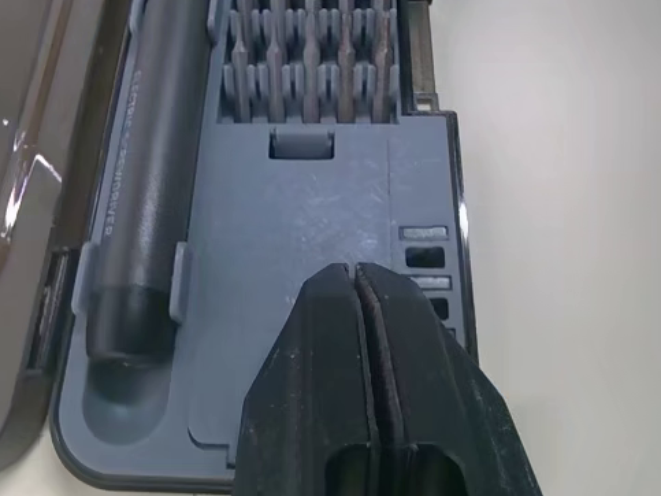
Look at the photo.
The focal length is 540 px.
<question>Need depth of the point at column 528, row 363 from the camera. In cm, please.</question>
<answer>11.6</answer>
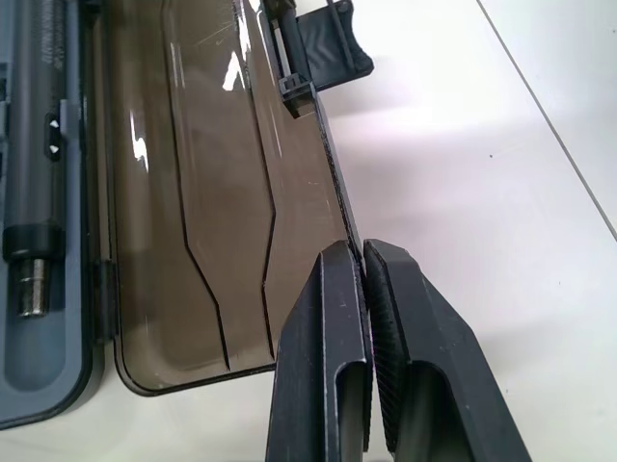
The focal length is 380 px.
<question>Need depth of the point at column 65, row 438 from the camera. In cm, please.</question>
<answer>12.0</answer>
